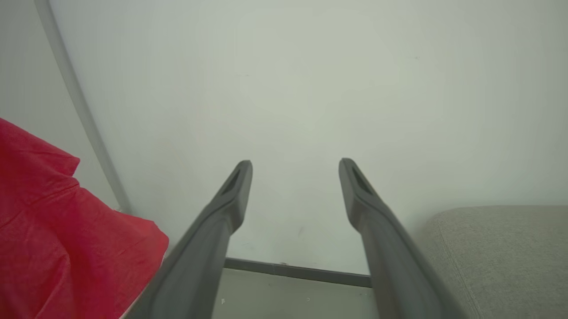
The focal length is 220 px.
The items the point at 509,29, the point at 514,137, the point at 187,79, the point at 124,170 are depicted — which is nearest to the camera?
the point at 509,29

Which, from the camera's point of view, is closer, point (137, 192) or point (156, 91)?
point (156, 91)

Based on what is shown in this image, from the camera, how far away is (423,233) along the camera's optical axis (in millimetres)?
405

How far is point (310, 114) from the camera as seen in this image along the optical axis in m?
0.461

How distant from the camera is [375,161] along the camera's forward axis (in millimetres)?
463

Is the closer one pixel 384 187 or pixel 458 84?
pixel 458 84

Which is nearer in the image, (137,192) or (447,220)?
(447,220)

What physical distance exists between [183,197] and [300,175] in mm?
376

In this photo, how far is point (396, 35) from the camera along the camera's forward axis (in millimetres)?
368

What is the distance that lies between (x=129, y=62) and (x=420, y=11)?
0.623m

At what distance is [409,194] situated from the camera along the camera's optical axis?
47.1 cm

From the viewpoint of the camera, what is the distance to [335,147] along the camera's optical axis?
0.475m

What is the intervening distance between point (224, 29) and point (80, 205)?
0.388m

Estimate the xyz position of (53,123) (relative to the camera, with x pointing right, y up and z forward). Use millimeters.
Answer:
(-591, 87, 536)

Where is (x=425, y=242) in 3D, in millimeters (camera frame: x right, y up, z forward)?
(248, -149, 383)

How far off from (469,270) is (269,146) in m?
0.406

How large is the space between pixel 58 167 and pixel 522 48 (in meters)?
0.649

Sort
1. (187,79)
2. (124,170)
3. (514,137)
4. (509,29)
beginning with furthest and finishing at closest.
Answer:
(124,170)
(187,79)
(514,137)
(509,29)

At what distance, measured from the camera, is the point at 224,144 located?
1.800 ft

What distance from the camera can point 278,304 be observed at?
59.2 centimetres

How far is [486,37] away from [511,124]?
0.157 meters

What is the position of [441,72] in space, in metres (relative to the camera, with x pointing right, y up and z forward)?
(0.268, 0.146, 0.371)

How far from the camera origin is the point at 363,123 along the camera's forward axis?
1.445 ft
